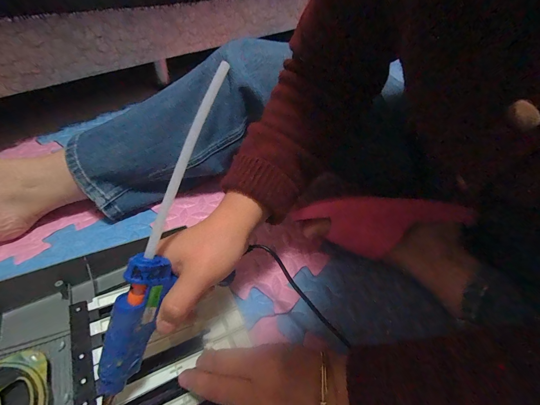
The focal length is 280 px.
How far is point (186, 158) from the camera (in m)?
0.209
